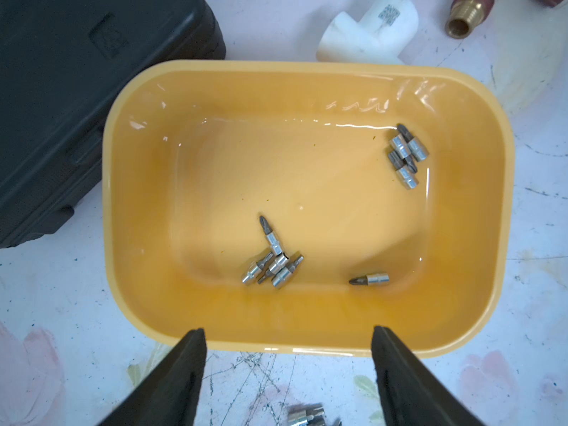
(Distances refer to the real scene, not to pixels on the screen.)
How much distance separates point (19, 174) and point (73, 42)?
0.274 feet

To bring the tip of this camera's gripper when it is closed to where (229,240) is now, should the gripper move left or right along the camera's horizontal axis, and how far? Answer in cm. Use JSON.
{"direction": "left", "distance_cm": 4.9}

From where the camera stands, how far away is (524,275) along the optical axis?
0.207 m

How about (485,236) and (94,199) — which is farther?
(94,199)

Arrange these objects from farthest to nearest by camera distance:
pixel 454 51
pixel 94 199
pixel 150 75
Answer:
pixel 94 199, pixel 454 51, pixel 150 75

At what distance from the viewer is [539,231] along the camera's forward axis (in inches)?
7.99

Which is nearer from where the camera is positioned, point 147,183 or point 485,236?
point 485,236

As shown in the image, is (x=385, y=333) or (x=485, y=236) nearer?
(x=385, y=333)

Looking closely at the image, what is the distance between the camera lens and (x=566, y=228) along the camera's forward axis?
20.2 centimetres

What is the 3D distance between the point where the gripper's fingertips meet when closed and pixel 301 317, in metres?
0.087

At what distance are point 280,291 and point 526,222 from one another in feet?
0.725

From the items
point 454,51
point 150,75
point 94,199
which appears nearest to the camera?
point 150,75

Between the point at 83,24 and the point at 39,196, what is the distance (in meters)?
0.110

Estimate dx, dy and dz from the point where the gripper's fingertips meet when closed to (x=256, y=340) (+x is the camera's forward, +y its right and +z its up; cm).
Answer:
(5.7, -2.0, -2.7)

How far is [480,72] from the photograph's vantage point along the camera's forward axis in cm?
19.4

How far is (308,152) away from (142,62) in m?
0.126

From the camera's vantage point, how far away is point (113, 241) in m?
0.151

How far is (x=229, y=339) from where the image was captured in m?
0.154

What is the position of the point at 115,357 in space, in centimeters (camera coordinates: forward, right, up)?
(22.8, -15.7, -12.5)

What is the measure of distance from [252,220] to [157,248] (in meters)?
0.077

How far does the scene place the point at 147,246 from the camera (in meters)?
0.180

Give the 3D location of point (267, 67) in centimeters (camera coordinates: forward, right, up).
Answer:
(13.6, -0.9, 7.8)

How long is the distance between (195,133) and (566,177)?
318 mm

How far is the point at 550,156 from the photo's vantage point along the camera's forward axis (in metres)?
0.197

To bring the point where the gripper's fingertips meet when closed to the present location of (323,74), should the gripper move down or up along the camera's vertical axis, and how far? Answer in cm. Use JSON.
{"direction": "up", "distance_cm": 12.3}

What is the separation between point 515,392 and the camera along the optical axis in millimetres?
216

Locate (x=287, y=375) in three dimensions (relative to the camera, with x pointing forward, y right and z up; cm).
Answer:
(22.4, 0.4, -14.0)
